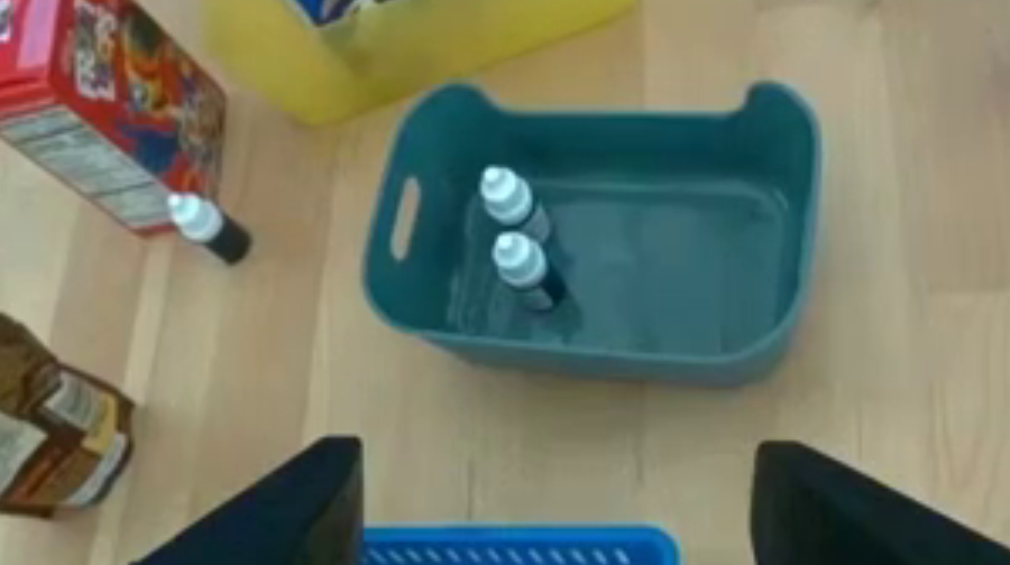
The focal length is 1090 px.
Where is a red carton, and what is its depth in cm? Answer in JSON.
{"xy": [82, 82], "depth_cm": 42.4}
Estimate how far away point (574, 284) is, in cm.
42.8
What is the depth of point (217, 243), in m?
0.47
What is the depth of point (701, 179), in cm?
42.2
